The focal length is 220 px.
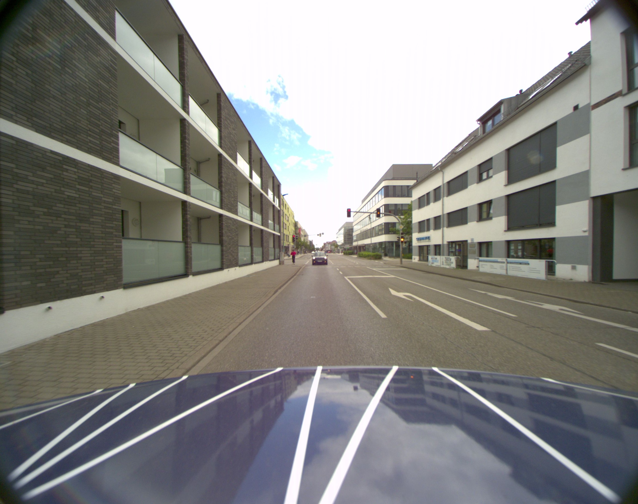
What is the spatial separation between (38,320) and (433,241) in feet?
81.9

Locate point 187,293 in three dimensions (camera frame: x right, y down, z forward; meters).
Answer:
(-4.72, 1.41, 7.99)

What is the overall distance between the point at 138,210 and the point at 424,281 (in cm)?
1276

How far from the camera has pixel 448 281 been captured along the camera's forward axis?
1182cm

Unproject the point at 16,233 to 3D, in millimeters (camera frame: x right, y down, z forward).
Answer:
(-4776, -330, 3525)

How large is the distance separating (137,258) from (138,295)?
3.20 feet

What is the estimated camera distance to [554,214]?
35.7 ft

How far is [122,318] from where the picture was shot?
17.6ft

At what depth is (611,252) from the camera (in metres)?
9.09

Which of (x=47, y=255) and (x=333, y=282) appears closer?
(x=47, y=255)

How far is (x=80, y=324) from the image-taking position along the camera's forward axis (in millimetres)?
4435

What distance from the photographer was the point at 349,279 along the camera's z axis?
12.9 meters

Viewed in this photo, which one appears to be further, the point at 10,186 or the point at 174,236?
the point at 174,236

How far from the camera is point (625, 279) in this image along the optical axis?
911 cm

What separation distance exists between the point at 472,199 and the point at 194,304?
742 inches

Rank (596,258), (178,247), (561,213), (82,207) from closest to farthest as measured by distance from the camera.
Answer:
(82,207)
(178,247)
(596,258)
(561,213)

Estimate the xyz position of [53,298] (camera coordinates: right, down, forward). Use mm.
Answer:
(-4752, 778, 3988)

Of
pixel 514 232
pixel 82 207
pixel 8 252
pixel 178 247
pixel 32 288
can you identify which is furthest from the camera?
pixel 514 232

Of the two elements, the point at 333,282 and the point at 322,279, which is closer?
the point at 333,282

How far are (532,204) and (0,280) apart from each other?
60.9ft

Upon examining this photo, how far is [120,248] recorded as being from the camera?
17.9 ft

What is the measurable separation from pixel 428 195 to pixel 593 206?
49.8 ft

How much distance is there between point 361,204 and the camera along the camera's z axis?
69.0 metres
